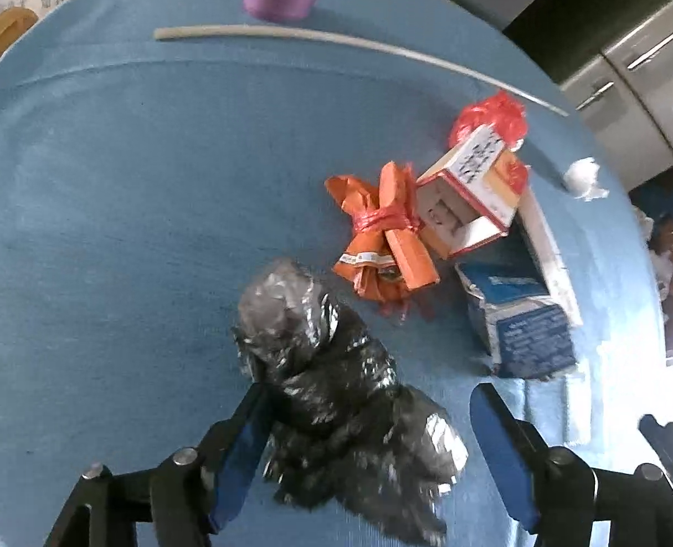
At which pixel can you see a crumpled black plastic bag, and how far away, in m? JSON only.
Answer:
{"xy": [340, 395], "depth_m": 0.106}

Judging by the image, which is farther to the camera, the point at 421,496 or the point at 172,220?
the point at 172,220

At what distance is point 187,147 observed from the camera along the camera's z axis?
0.147 metres

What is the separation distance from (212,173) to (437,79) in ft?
0.731

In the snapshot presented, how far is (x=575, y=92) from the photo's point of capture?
23.42 inches

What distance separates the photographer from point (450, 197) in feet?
0.555

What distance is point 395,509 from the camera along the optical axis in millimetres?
94

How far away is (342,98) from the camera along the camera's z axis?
19.9 cm

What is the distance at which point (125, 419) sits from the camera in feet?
0.324

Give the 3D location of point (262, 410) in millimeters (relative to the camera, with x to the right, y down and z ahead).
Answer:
(-24, 42, 98)

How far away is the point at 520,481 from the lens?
0.059 metres

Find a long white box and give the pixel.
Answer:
[550, 251]

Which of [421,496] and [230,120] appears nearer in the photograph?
[421,496]

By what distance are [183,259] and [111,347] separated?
46mm

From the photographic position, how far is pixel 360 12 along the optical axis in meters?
0.266

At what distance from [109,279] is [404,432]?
125 millimetres

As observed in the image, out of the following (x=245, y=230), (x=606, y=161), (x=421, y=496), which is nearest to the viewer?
(x=421, y=496)

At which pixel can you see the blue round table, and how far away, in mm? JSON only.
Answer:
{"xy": [93, 208], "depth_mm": 120}

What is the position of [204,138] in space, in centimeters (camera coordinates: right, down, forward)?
(-6.7, -6.8, 15.2)

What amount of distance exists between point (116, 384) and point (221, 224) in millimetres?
79
